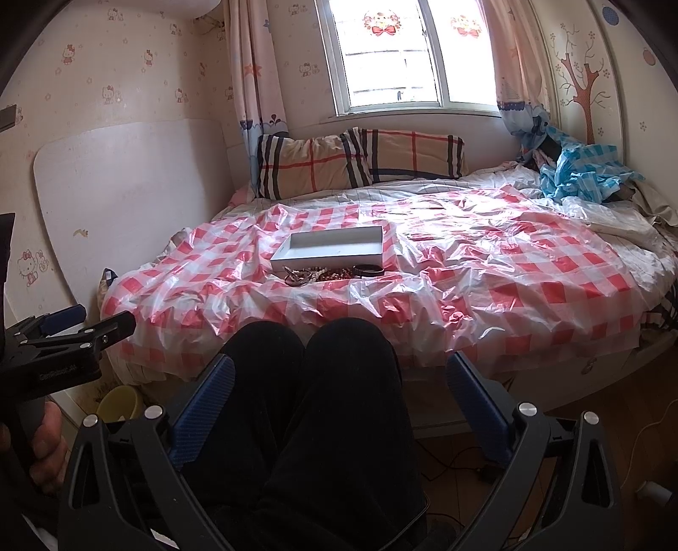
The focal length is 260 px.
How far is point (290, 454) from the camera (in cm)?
22.5
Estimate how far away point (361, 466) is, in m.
0.202
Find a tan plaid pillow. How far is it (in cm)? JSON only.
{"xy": [293, 167], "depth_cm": 131.1}
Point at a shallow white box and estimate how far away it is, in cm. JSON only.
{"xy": [344, 247], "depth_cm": 74.6}
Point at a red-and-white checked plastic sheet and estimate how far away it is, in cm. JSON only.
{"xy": [493, 276], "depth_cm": 43.6}
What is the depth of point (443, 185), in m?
1.102
